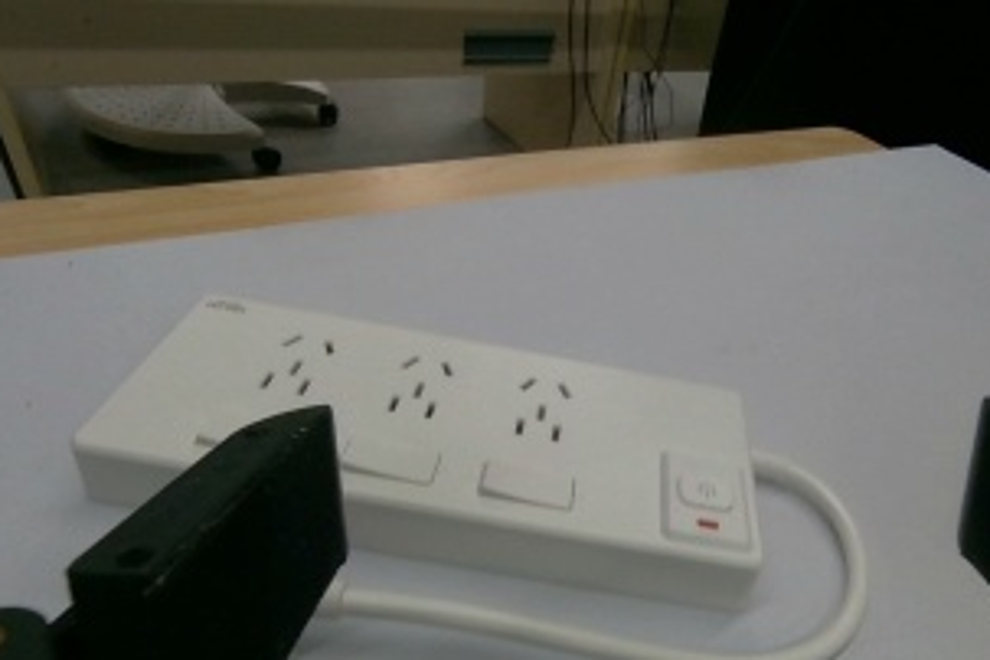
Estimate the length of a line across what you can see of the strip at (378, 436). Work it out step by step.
True span ≈ 21.0 cm
Edge pixels: (115, 390), (752, 502)
Span in pixels = √((752 − 115)² + (502 − 390)²) = 647 px
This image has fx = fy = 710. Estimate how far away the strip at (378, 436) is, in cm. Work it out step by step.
Distance = focal length × true span ÷ span in pixels = 710 × 21.0 ÷ 647 = 23.0 cm
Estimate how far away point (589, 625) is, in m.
0.220
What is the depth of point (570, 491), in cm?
22.5
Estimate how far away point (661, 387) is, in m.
0.276
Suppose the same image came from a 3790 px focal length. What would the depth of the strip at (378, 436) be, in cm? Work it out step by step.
Distance = focal length × true span ÷ span in pixels = 3790 × 21.0 ÷ 647 = 123.0 cm
